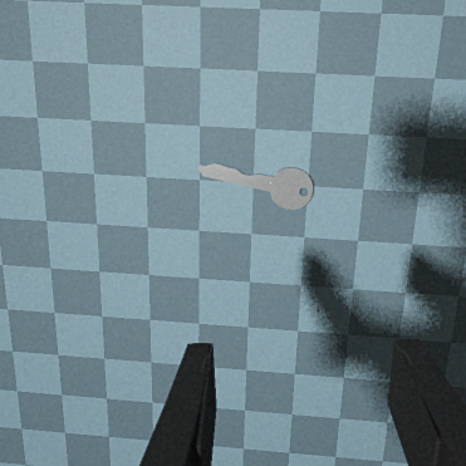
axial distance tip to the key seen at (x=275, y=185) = 0.115 m.
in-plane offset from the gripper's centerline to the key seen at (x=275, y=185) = 0.001 m left, 0.003 m up.
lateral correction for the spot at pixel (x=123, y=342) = Left.
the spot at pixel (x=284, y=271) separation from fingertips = 0.120 m.
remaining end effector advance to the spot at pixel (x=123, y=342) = 0.115 m.
